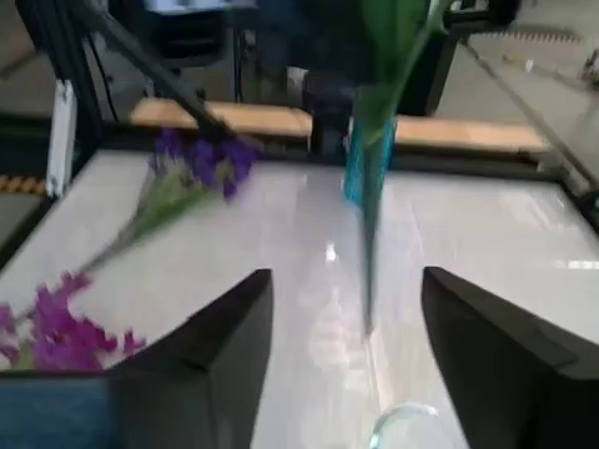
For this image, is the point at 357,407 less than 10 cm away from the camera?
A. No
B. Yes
A.
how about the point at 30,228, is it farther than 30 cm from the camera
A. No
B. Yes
B.
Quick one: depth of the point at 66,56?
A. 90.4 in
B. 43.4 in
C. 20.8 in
C.
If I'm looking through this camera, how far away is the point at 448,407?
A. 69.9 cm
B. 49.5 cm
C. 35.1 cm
C.
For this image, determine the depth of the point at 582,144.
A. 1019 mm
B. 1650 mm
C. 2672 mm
C.
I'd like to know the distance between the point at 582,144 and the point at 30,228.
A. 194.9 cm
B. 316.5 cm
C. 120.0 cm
B.
